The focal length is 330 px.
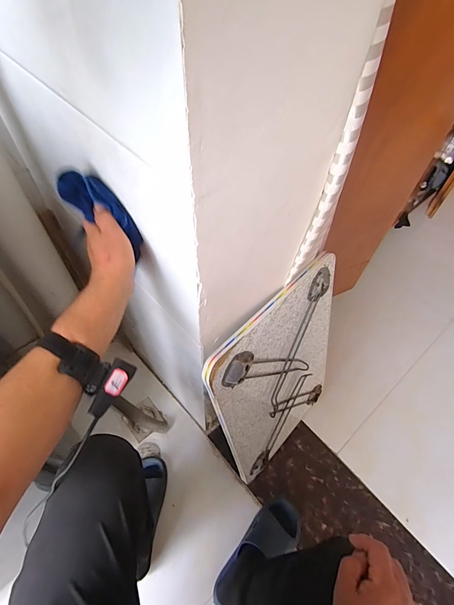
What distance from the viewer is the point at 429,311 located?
1623mm

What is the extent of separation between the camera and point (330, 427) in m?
1.07

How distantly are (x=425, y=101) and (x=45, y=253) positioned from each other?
3.028 ft

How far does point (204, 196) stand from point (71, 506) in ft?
1.56

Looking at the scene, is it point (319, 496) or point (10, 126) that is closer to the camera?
point (10, 126)

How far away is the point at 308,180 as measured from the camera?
0.43 m

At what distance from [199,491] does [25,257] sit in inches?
31.31

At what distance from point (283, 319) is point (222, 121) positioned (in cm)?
44.0

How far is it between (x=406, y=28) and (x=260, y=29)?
370mm

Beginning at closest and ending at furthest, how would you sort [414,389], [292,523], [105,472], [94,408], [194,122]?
1. [194,122]
2. [94,408]
3. [105,472]
4. [292,523]
5. [414,389]

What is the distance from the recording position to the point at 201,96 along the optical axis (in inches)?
9.59

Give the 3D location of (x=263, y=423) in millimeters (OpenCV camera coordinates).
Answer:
(91, 299, 813)

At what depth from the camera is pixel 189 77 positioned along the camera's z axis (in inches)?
8.89

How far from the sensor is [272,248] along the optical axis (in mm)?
505

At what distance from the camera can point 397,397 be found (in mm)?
1104

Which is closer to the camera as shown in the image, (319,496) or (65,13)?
(65,13)

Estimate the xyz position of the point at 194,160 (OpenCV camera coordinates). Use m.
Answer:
(-0.028, -0.120, 0.278)

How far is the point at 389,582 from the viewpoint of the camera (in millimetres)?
396

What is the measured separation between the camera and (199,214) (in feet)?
1.07

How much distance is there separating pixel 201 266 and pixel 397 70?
0.47 m

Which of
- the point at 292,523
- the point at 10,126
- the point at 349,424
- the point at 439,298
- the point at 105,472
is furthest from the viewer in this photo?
the point at 439,298

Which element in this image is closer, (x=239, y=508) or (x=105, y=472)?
(x=105, y=472)

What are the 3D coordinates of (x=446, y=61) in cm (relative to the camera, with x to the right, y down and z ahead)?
(36.8, -40.3, 54.9)
